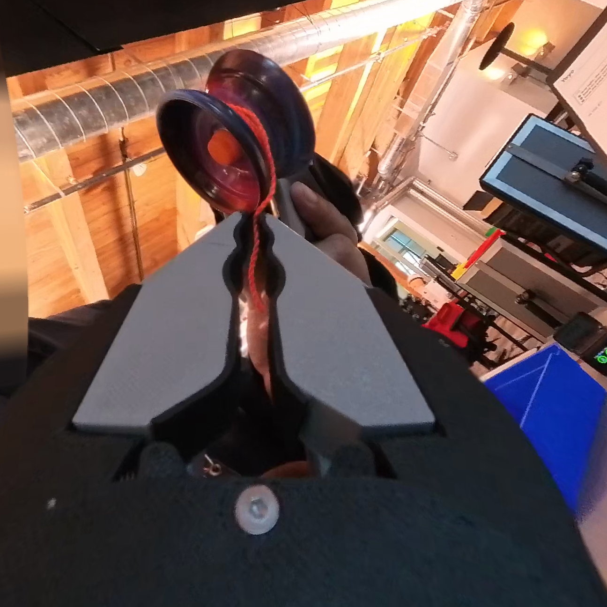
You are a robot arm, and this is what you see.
pixel (32,520) or the blue bin at (550,399) in front: Pixel (32,520).
pixel (145,250) or the small black timer at (596,343) in front: The small black timer at (596,343).
pixel (41,216) or pixel (79,346) in front: Pixel (79,346).
pixel (46,146) or pixel (59,173) in front: Pixel (46,146).
